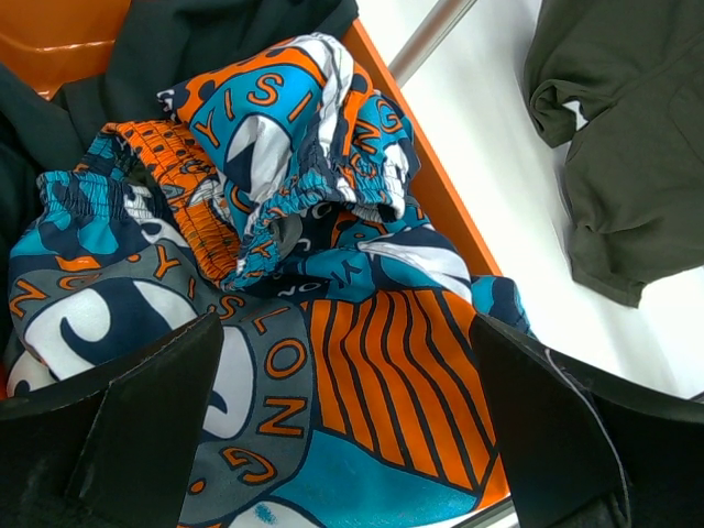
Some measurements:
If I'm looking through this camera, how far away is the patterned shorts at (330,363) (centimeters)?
The camera is 19 cm from the patterned shorts at (330,363).

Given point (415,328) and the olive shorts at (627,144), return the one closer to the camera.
That would be point (415,328).

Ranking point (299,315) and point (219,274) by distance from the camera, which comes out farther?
Point (219,274), I'd say.

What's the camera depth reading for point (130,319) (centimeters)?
20 cm or so.

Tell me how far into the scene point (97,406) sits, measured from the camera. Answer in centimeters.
Its depth is about 8 cm.

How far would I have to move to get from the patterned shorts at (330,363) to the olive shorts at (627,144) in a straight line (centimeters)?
They're about 50 cm apart.

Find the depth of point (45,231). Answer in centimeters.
22 cm.

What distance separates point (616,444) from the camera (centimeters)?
Estimated at 7 cm.

